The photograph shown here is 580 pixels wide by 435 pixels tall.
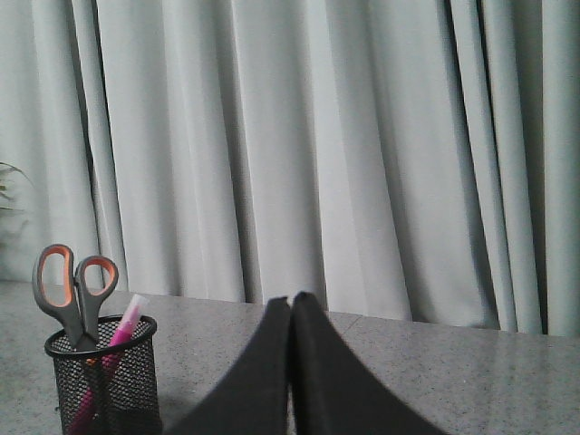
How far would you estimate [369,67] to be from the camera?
0.664 metres

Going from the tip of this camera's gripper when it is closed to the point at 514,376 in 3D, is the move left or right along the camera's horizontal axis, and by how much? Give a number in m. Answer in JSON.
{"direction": "right", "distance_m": 0.231}

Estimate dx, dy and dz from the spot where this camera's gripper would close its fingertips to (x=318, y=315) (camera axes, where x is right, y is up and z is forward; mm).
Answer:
(5, 8, -19)

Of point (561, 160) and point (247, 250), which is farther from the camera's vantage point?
point (247, 250)

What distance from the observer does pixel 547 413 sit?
397 millimetres

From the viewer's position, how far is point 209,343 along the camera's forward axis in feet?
1.955

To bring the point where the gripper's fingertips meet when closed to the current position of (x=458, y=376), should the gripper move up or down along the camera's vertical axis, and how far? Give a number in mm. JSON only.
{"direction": "down", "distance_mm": 147}

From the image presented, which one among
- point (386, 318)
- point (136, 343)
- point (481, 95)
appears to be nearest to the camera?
point (136, 343)

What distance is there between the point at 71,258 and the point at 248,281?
396 millimetres

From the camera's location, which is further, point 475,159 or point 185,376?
point 475,159

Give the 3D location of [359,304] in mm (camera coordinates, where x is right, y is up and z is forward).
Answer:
(101, -147, 679)

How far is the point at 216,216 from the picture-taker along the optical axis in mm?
770

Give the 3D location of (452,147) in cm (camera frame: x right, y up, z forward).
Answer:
(22.4, 8.6, 62.7)

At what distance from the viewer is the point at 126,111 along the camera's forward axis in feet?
2.729

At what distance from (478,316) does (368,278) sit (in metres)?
0.164

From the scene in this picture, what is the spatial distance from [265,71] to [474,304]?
0.475m

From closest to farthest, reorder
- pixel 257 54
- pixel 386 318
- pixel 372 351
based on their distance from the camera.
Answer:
1. pixel 372 351
2. pixel 386 318
3. pixel 257 54

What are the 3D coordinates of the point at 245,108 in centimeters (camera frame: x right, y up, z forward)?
(-7.8, 16.1, 71.5)

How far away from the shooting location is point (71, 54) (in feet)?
2.848

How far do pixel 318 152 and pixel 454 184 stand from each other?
0.205 m

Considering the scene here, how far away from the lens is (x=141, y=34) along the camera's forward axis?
81.8cm

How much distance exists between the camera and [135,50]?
2.682 feet

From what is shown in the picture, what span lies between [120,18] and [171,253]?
17.30 inches

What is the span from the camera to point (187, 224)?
2.778 feet

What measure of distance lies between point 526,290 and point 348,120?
0.334m

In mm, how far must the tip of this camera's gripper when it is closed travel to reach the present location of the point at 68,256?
382

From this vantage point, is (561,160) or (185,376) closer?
(185,376)
